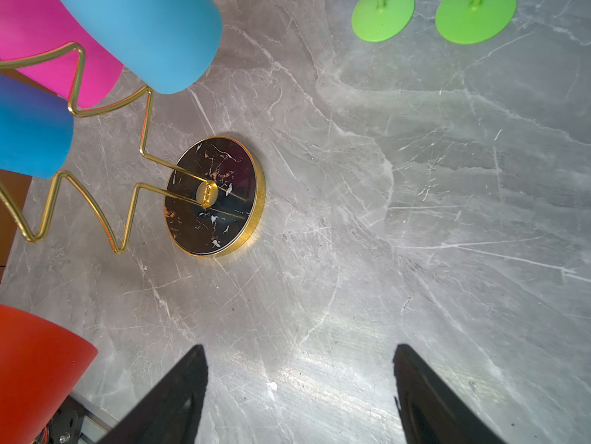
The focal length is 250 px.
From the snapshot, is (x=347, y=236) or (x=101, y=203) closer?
(x=347, y=236)

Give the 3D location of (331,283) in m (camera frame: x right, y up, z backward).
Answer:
(0.041, -0.063, -0.278)

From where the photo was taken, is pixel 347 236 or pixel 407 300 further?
pixel 347 236

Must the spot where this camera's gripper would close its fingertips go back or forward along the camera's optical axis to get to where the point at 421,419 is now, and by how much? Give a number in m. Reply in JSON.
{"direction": "back", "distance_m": 0.018}

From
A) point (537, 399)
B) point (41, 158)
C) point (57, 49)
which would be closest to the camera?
point (57, 49)

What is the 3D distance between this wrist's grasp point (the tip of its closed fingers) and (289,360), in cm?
21.1

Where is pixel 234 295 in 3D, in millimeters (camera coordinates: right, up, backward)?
(-77, -87, -321)

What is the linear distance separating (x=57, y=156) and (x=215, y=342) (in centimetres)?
25.2

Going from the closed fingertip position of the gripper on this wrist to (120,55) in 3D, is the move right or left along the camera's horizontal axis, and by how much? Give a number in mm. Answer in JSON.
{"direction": "left", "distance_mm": 126}

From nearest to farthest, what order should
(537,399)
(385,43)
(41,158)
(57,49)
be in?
1. (57,49)
2. (537,399)
3. (41,158)
4. (385,43)

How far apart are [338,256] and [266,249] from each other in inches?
3.62

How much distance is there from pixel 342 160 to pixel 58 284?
21.18 inches

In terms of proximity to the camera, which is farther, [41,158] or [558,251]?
[41,158]

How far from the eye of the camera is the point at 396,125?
27.6 centimetres

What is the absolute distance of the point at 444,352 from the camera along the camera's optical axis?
23.1 centimetres

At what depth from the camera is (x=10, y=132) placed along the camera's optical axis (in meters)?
0.218

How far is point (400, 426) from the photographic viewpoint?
0.236 metres

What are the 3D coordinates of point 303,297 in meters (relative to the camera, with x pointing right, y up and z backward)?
(0.009, -0.080, -0.288)

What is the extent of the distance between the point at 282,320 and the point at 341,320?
0.225 ft

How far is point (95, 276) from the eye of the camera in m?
0.424

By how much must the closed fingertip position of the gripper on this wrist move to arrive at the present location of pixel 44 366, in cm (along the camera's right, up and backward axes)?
(-16.2, -3.9, -7.0)

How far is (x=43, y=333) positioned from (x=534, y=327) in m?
0.373

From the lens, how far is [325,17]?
33.2 cm

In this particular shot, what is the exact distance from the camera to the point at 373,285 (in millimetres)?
262

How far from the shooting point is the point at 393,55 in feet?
0.948

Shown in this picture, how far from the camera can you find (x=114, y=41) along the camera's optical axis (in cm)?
16.6

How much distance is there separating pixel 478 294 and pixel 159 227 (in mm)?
414
